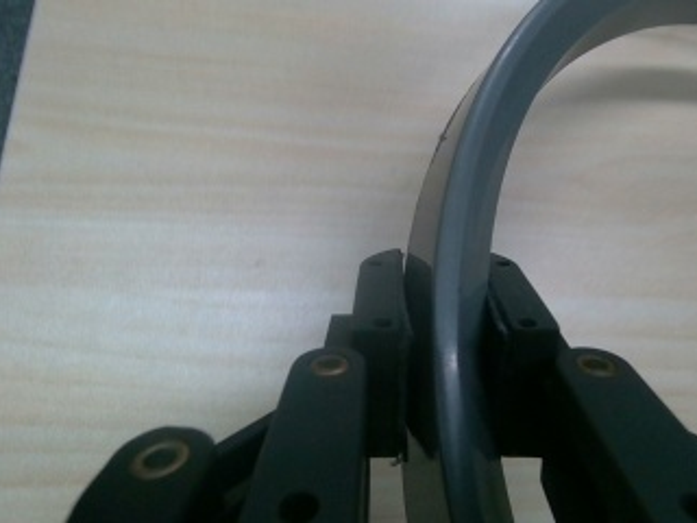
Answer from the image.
Give the depth of the point at (451, 277) relative to the camera. (Unit: inches)
3.1 inches.

How far from the point at (469, 25) is the point at (295, 44)? (Unit: inches)
2.7 inches.

How far does the point at (373, 107) lie from the point of view of this shot? (Unit: inches)
6.4 inches.

How far is the point at (295, 44) from where the picture was taken? (Unit: inches)
6.6 inches.

Along the viewing direction, how far away is the point at (469, 25)? (Unit: inches)
7.0 inches.

What distance is the point at (591, 105) from the camera at? (Unit: inches)
6.8 inches.

